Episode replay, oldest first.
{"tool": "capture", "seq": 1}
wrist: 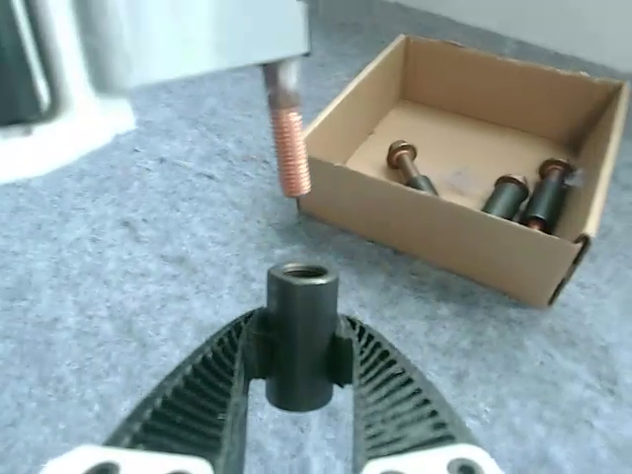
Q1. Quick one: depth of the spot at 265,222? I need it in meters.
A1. 0.272 m

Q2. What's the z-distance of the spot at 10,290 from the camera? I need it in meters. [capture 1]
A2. 0.241 m

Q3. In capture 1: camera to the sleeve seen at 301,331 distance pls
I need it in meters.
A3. 0.111 m

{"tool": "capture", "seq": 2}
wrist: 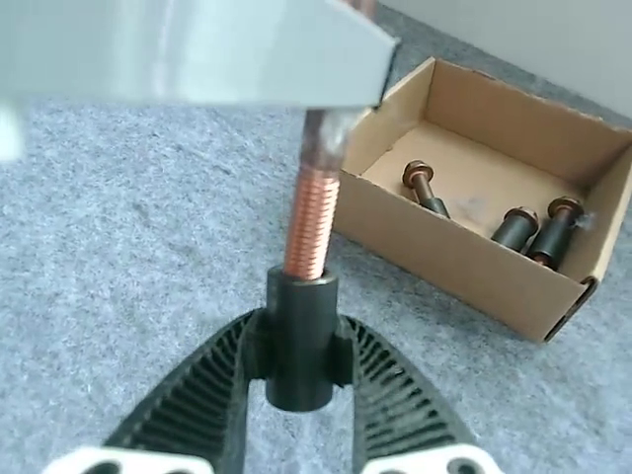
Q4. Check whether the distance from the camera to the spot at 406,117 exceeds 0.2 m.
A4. yes

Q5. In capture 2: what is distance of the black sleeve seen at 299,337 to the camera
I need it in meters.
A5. 0.110 m

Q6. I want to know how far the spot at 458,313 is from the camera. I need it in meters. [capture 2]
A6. 0.240 m

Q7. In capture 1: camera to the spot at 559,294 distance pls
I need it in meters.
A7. 0.232 m

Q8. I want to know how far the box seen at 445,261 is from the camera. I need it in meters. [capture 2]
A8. 0.234 m

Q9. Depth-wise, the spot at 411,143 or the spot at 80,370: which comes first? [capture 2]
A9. the spot at 80,370

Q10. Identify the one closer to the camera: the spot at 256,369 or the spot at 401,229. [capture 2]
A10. the spot at 256,369

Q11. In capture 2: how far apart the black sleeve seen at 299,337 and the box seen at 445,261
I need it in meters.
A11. 0.143 m

